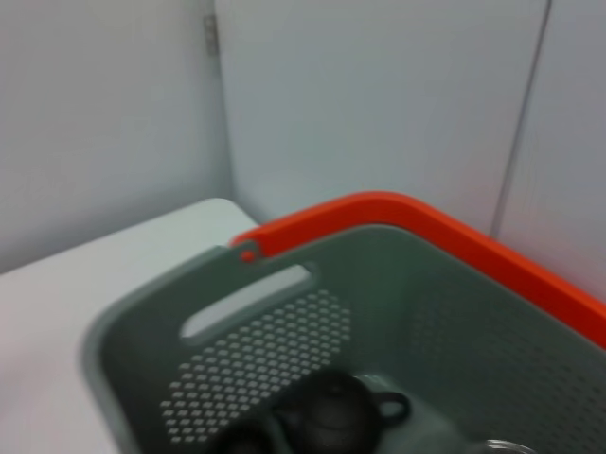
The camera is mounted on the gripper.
Less than 330 mm from the camera: is that where the black teapot at pixel (331, 416) is? True or false?
false
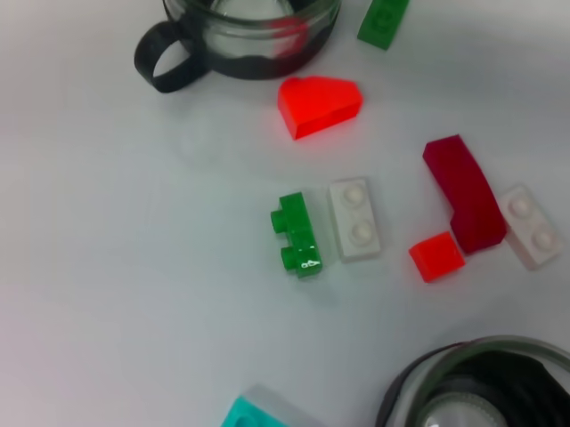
Less than 500 mm from the camera: is that where the point at (380, 91) is? True or false?
true
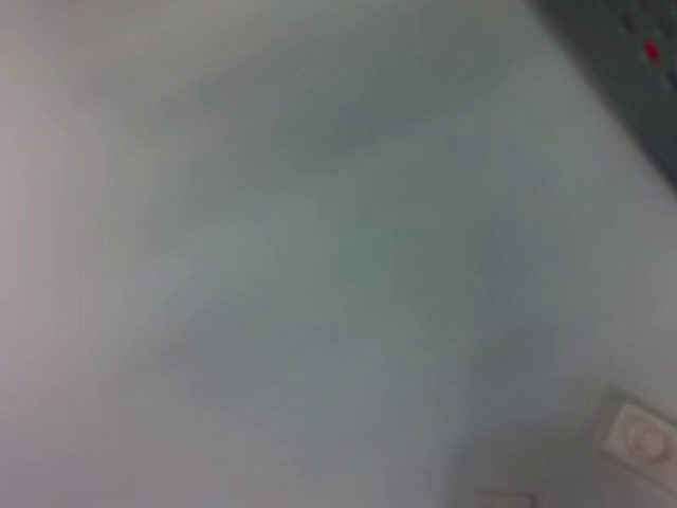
Less than 80 mm from the camera: is that where the block at pixel (636, 436) is? True or false?
false
